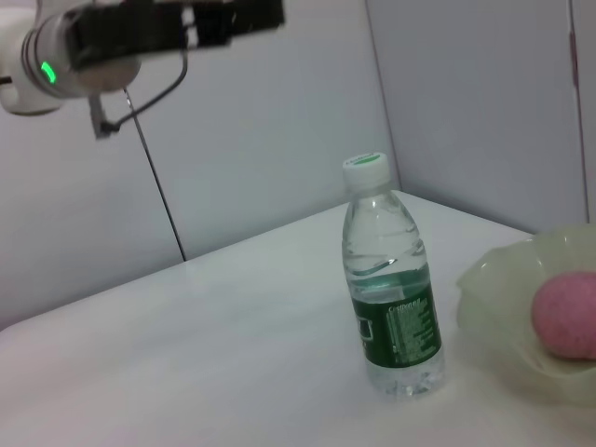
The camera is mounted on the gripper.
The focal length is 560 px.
(1) From the camera, how far is the point at column 315, row 197? Reply in plain English.
Solution: 887 millimetres, roughly.
(2) At what distance from the camera does the point at column 514, row 93 appear? Reply in plain English.
Solution: 587 millimetres.
(3) I'm trying to figure out if the point at column 409, row 349 or the point at column 109, row 277 is closer to the camera. Which? Reply in plain English.
Solution: The point at column 409, row 349, I think.
(4) Length of the straight line joining the point at column 109, row 277 and the point at column 556, row 329? Reply in plain English.
Solution: About 607 millimetres apart.
(5) Tell me how far into the scene the point at column 514, row 317 sits, measured from the camera. Reply in plain English.
Solution: About 449 millimetres from the camera.
